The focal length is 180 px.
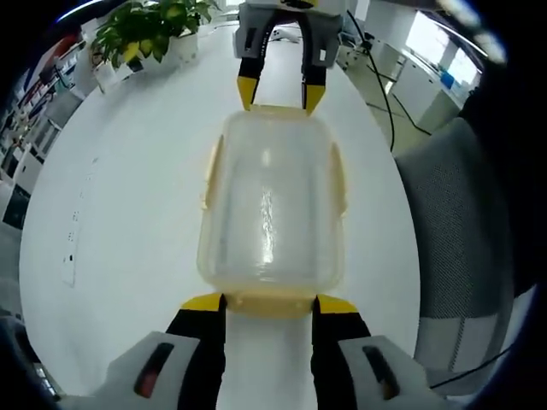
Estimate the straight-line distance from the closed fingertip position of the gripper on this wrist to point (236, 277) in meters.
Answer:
0.048

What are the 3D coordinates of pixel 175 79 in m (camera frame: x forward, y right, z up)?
(0.347, -0.264, 0.366)

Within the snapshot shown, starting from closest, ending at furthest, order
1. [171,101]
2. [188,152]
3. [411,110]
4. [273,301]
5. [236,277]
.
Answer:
1. [273,301]
2. [236,277]
3. [188,152]
4. [171,101]
5. [411,110]

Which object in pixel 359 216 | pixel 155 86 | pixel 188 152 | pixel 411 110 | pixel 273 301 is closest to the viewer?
pixel 273 301

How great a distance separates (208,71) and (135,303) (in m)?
0.532

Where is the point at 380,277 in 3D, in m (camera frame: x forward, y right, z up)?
(0.193, 0.142, -0.085)

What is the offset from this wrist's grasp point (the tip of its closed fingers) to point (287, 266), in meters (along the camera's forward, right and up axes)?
(0.042, 0.018, -0.002)

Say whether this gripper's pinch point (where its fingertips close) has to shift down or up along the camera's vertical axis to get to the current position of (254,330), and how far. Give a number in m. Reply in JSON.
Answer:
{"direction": "down", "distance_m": 0.079}

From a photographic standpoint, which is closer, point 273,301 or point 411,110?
point 273,301

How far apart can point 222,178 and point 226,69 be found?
0.381m

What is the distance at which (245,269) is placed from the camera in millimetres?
163

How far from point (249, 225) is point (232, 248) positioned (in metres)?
0.028

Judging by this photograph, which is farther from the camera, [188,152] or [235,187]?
[188,152]

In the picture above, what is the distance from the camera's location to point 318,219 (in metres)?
0.189

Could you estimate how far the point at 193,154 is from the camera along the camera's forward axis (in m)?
0.245

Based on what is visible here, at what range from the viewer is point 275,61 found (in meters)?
0.392

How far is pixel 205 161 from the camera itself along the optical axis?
24.1 cm

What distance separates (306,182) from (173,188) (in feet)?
0.575

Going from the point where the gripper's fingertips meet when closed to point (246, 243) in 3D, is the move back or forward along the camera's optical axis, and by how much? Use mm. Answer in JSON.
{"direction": "forward", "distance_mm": 49}

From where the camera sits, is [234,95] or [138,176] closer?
[138,176]

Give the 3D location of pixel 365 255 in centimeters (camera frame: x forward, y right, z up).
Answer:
(20.3, 11.9, -5.6)

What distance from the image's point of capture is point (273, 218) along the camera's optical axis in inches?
7.18

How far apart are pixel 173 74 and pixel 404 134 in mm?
2285

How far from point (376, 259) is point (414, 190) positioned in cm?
16.2

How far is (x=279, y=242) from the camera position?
0.175 m

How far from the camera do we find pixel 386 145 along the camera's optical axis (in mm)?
283

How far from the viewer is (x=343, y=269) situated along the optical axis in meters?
0.195
